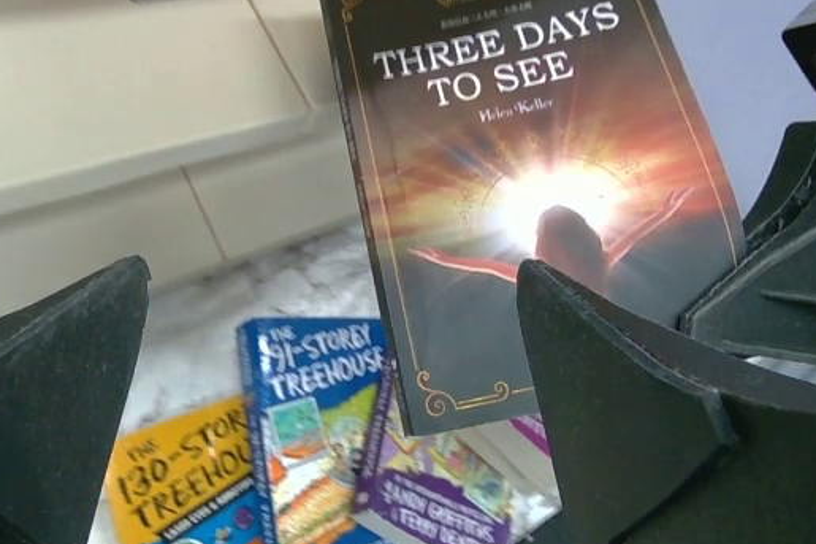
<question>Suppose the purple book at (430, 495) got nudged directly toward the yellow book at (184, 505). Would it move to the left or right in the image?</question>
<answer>left</answer>
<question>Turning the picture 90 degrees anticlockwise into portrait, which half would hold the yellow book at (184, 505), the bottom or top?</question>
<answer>bottom</answer>
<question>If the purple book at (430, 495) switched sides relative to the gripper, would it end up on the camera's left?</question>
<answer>yes</answer>
